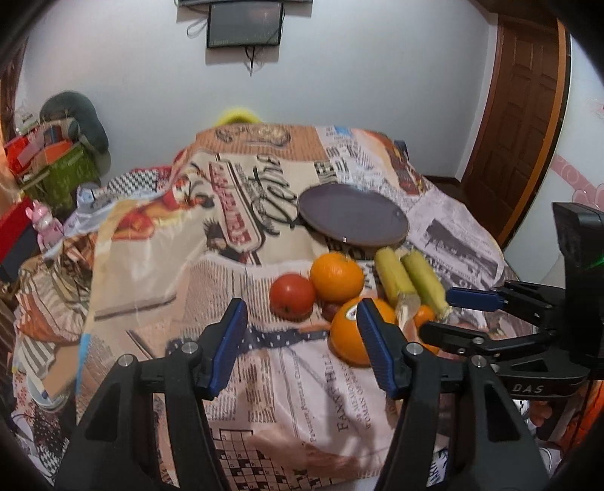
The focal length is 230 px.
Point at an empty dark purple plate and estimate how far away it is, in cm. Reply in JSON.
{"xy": [353, 220], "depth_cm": 38.7}
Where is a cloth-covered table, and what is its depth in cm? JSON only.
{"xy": [150, 264], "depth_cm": 26.3}
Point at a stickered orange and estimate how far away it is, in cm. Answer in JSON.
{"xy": [348, 334], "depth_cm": 19.1}
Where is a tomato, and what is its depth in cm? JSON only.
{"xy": [292, 297], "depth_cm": 22.8}
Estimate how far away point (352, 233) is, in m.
0.36
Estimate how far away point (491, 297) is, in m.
0.14
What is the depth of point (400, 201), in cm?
45.6
